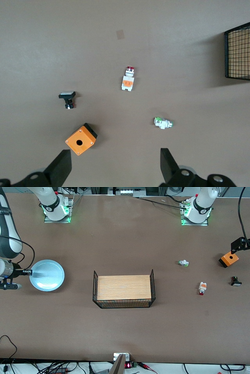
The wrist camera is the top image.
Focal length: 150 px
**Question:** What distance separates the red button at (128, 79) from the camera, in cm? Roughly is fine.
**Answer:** Approx. 52 centimetres

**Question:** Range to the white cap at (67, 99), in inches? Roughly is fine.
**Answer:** Approx. 21 inches

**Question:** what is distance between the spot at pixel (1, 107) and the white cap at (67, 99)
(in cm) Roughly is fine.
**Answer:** Approx. 27 centimetres

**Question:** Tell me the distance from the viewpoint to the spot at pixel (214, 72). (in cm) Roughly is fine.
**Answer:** Approx. 53 centimetres

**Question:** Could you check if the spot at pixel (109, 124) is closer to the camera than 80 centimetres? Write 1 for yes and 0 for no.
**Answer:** 1

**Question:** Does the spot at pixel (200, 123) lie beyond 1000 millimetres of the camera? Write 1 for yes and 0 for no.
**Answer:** 0

